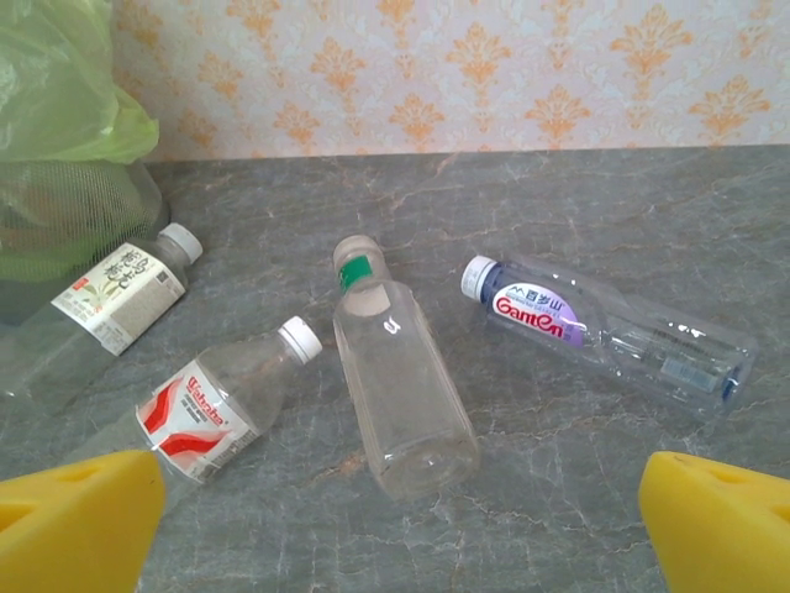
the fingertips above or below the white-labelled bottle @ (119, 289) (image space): below
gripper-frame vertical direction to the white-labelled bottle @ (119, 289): down
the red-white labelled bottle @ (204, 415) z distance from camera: 29.6 cm
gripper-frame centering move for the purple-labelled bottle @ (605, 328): right by 12.3 cm, down by 7.3 cm
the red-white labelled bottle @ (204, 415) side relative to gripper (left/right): left
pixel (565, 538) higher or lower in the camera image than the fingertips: lower
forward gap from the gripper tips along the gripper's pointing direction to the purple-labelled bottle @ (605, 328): 18.2 cm
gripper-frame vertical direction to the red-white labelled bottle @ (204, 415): down
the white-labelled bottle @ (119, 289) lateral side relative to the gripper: left
